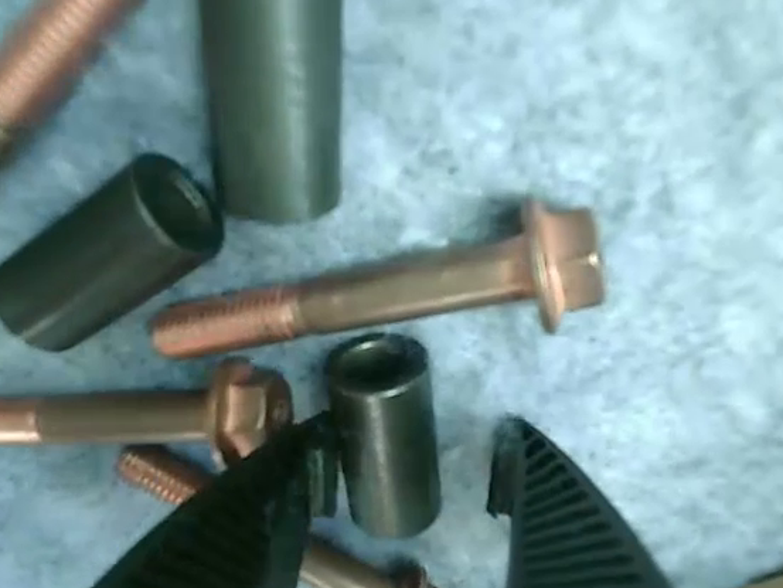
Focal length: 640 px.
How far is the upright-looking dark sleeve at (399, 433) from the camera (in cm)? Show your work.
Actual size ≈ 1.6 cm
Endpoints: (339, 439), (435, 431)
Size in pixels = √((435 - 339)² + (439 - 431)²) = 96 px
Distance from the camera = focal length × actual size / size in pixels = 640 × 1.6 / 96 = 10.7 cm
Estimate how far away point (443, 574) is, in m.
0.144
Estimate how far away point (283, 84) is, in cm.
7.7
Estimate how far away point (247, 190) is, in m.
0.084
